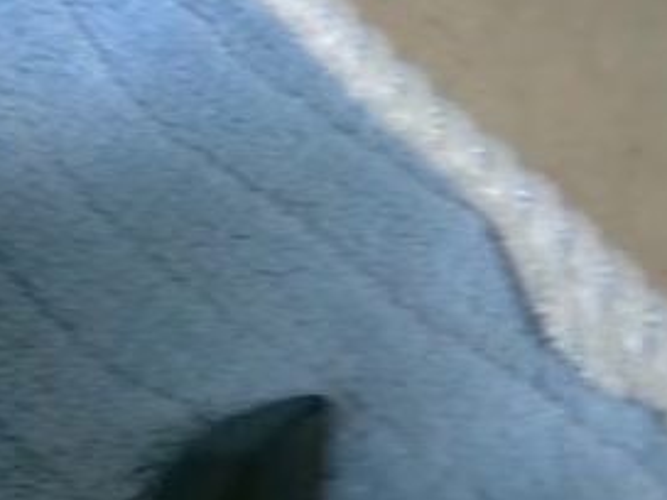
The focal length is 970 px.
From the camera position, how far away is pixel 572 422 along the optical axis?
0.095 meters

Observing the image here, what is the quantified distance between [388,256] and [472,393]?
0.017m

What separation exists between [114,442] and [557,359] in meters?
0.045

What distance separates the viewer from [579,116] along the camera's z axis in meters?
0.108

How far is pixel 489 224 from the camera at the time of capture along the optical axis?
10.4 cm

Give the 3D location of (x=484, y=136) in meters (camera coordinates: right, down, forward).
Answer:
(0.017, -0.013, 0.109)

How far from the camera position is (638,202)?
0.104 m

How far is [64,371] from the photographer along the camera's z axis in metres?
0.101

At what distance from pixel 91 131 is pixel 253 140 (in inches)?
0.69

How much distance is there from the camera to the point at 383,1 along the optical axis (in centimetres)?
11.6

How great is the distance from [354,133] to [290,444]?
0.133 feet

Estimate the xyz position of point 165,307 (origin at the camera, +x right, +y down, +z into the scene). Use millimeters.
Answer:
(-17, 6, 104)

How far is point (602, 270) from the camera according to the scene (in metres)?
0.100

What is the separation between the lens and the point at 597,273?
100 mm

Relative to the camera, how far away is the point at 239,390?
0.100 metres

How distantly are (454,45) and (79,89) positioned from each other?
4.2cm

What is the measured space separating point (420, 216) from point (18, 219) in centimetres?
4.2

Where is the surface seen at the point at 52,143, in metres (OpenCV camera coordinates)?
(-0.030, -0.011, 0.112)
